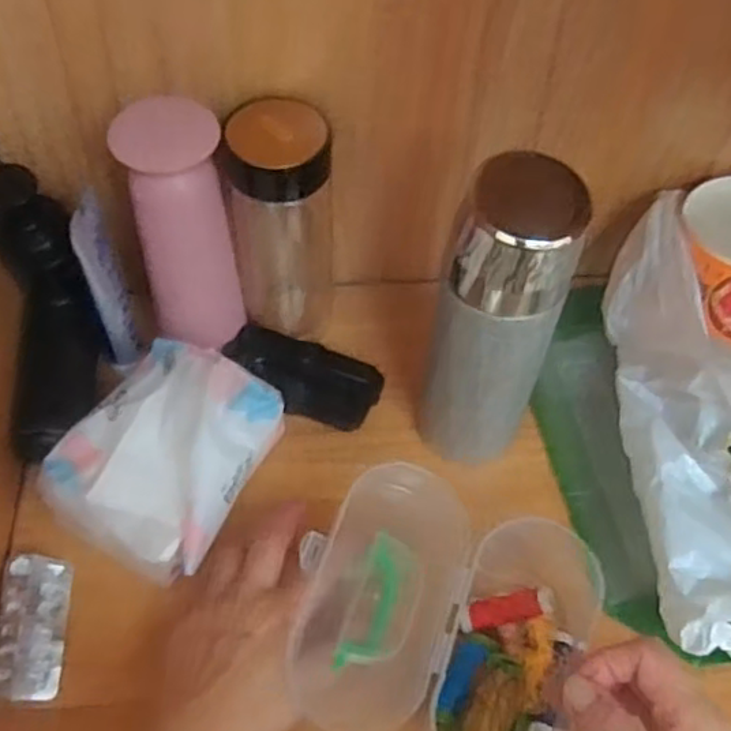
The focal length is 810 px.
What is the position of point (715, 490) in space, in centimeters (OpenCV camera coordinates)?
(20.8, 7.4, 48.1)

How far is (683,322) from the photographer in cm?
50.9

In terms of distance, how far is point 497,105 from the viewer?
0.511 meters

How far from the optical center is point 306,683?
0.418 meters

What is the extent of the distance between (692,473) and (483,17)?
0.960ft

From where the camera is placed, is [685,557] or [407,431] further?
[407,431]

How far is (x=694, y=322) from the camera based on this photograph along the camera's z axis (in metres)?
0.501

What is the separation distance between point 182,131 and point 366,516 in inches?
9.28

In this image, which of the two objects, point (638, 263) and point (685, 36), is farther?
point (638, 263)

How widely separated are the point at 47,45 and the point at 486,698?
429 mm

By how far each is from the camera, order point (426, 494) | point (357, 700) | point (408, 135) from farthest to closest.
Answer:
1. point (408, 135)
2. point (426, 494)
3. point (357, 700)

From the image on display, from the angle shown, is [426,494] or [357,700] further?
[426,494]

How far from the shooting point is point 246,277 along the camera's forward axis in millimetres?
556

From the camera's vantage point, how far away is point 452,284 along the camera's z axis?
1.438 ft

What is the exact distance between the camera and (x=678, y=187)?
567 millimetres

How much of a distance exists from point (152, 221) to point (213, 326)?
104mm

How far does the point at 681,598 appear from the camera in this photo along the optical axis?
0.435m

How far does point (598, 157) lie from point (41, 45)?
35.4 centimetres

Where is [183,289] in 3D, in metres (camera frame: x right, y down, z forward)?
(-0.120, -0.050, 0.535)

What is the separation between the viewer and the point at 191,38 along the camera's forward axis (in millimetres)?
460

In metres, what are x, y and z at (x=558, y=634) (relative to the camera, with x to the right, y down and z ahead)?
(0.110, 0.153, 0.460)

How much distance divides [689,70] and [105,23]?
0.346 metres

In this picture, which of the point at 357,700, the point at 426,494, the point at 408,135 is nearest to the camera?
the point at 357,700
